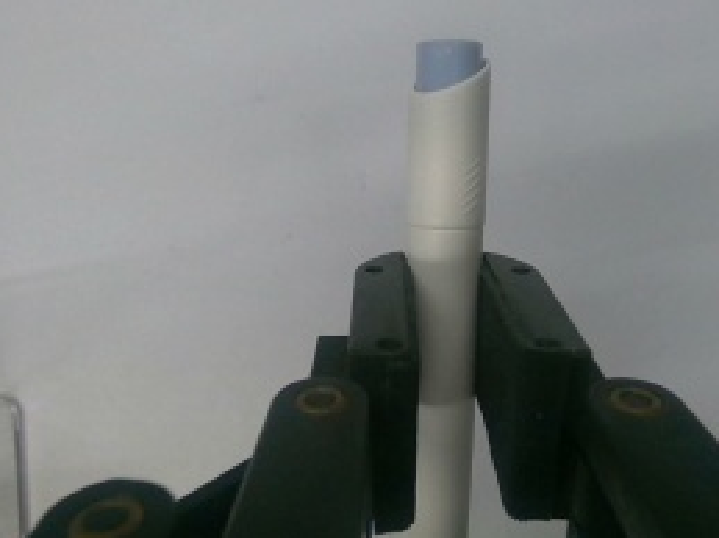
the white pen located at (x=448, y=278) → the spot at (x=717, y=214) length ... 0.107 m
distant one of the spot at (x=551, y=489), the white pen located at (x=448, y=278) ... The white pen located at (x=448, y=278)
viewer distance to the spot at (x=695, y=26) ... 0.166 m
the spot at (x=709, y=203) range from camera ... 0.160 m
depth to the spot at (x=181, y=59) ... 0.208 m
